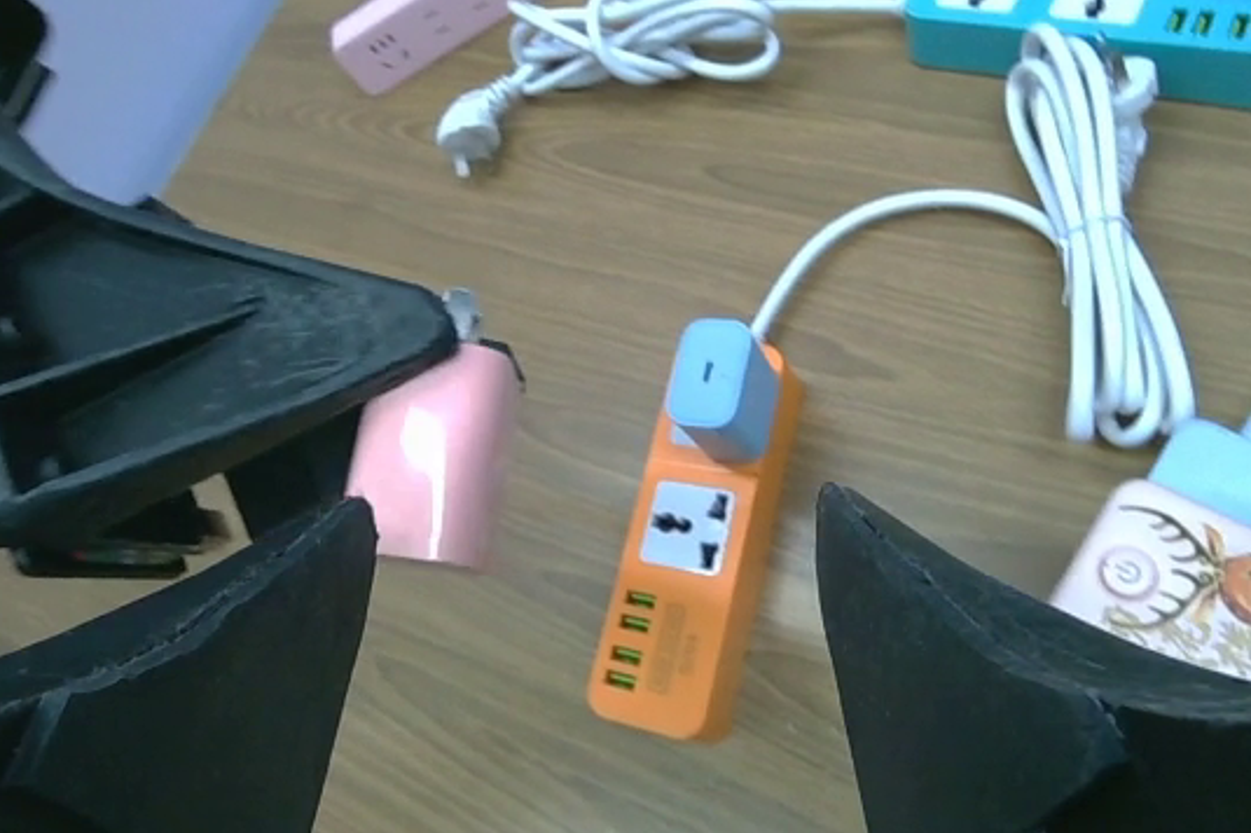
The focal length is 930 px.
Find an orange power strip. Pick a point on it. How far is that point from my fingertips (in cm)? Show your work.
Where the fingertips would meet: pixel (591, 514), depth ≈ 14.9 cm
Orange power strip: pixel (669, 668), depth ≈ 34.3 cm
Ahead = object depth − fingertip depth = 34.3 − 14.9 = 19.4 cm
Right of the fingertips ≈ 2.2 cm
Down from the fingertips ≈ 8.2 cm
Straight-line distance = √(ahead² + right² + down²) = √(19.4² + 2.2² + 8.2²) = 21.2 cm
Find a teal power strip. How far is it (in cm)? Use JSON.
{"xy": [1224, 24], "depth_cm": 35.6}
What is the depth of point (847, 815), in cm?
32.9
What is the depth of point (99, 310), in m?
0.177
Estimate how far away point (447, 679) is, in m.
0.413
